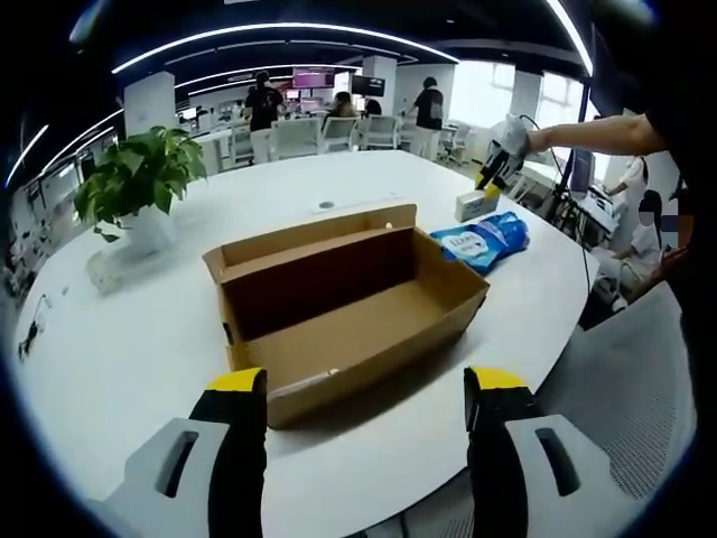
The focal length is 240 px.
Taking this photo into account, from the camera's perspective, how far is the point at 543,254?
1.623ft

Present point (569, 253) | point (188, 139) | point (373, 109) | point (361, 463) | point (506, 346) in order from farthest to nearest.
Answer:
point (373, 109)
point (569, 253)
point (188, 139)
point (506, 346)
point (361, 463)

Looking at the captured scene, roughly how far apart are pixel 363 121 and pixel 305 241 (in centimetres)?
306.4

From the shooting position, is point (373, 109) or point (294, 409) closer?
point (294, 409)

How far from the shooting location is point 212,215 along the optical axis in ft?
1.782

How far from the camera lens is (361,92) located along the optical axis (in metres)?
3.078

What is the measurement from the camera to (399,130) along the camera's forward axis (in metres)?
3.171

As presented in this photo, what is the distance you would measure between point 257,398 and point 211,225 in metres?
0.570

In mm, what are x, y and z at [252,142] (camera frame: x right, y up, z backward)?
(-1342, 1459, -2264)

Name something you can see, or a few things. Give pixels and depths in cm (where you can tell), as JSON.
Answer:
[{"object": "blue wipes pack", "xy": [484, 240], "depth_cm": 45.4}, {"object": "brown cardboard shoe box", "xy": [359, 303], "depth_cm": 34.5}, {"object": "white table", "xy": [134, 359]}, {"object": "potted plant", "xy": [140, 181]}]

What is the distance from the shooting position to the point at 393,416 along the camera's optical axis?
0.222 m

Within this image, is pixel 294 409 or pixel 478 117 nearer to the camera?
pixel 294 409

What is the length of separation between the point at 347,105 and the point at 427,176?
2029 mm

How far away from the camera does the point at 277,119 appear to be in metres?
2.219

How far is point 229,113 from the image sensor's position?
446.8 centimetres

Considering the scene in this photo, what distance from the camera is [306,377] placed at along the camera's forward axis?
248 mm

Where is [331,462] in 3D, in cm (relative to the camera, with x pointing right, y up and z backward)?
(-3.6, -19.5, -17.7)

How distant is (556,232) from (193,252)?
1.049m
